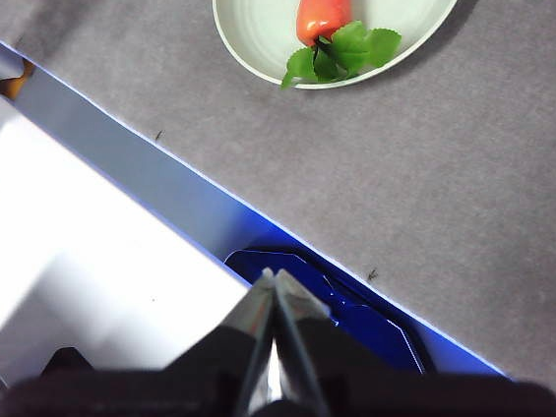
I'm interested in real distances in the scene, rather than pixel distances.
Question: How far does the spot at column 523, row 85 sit from the spot at column 407, row 21?
Answer: Looks like 9.5 centimetres.

Question: Say the depth of the spot at column 401, row 110.
Answer: 32.8 centimetres from the camera.

Question: I'd like the distance from the camera to the spot at column 66, row 57.
Answer: About 45.3 centimetres from the camera.

